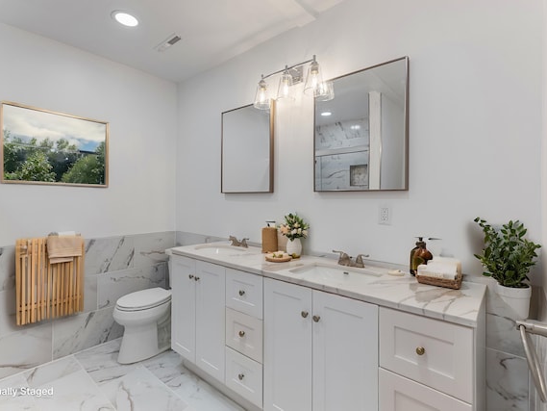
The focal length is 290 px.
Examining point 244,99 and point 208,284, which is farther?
point 244,99

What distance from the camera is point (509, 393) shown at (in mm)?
1298

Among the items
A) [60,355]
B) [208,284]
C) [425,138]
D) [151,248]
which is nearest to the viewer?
[425,138]

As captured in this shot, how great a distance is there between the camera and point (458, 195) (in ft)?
4.80

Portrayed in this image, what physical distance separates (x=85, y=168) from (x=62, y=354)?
1.56 meters

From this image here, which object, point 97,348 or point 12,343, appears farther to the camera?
point 97,348

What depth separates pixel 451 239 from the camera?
149 centimetres

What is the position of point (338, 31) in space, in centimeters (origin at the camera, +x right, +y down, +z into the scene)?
(43, -114, 189)

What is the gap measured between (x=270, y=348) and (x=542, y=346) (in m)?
1.15

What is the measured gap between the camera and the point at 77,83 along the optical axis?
97.5 inches

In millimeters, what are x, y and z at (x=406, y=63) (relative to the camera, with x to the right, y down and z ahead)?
(736, -788, 1605)

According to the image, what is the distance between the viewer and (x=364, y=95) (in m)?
1.77

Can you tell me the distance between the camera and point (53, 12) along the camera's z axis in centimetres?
198

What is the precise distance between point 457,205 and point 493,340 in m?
0.64

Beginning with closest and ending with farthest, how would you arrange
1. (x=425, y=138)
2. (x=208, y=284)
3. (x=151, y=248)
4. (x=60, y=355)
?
1. (x=425, y=138)
2. (x=208, y=284)
3. (x=60, y=355)
4. (x=151, y=248)

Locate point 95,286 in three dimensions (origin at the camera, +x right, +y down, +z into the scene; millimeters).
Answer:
(-1587, 721, 2584)

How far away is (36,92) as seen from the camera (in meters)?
2.27

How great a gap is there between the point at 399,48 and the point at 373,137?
0.51 m

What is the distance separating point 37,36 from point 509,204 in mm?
3348

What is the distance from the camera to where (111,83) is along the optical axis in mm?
2690

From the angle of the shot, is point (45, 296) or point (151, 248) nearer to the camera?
point (45, 296)

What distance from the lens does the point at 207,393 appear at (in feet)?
6.51

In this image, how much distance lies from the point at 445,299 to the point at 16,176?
9.41 feet
